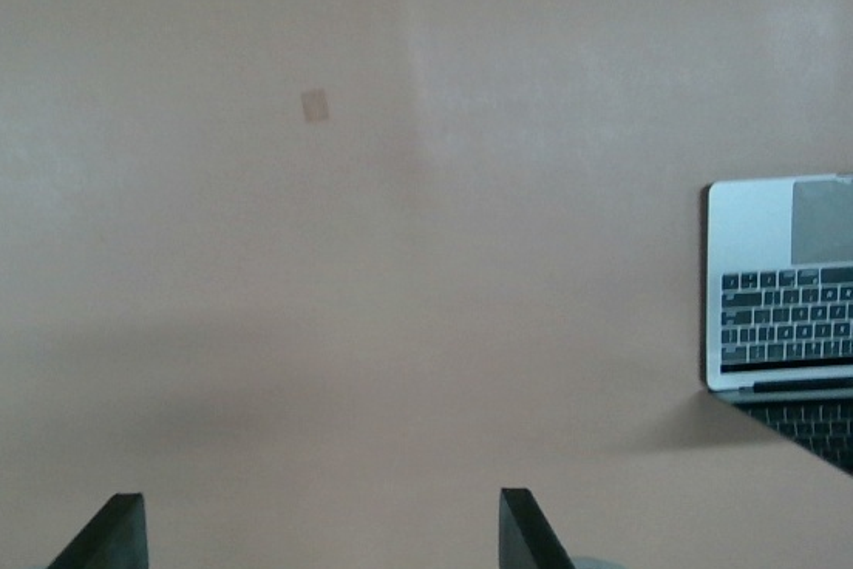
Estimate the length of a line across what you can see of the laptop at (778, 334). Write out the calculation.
Real span ≈ 24.4 cm
Edge pixels: (778, 178), (778, 432)
Span in pixels = 432 - 178 = 254 px
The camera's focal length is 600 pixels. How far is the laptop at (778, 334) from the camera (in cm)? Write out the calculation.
Depth = focal length × real span / span in pixels = 600 × 24.4 / 254 = 57.6 cm
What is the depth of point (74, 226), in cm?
59.6
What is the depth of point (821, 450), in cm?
45.2
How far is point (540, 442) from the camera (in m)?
0.621
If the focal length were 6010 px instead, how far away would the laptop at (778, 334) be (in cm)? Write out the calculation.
Depth = focal length × real span / span in pixels = 6010 × 24.4 / 254 = 577.3 cm
